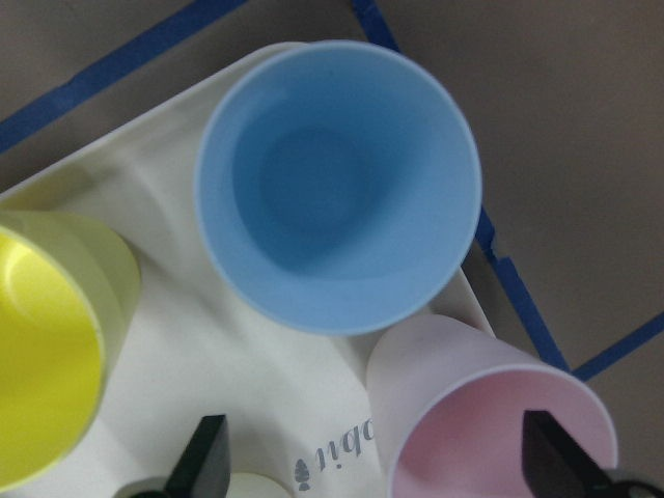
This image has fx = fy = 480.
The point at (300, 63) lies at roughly 0.12 m from the camera.
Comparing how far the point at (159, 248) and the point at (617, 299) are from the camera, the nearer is the point at (159, 248).
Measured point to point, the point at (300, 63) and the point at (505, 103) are 0.12 m apart.
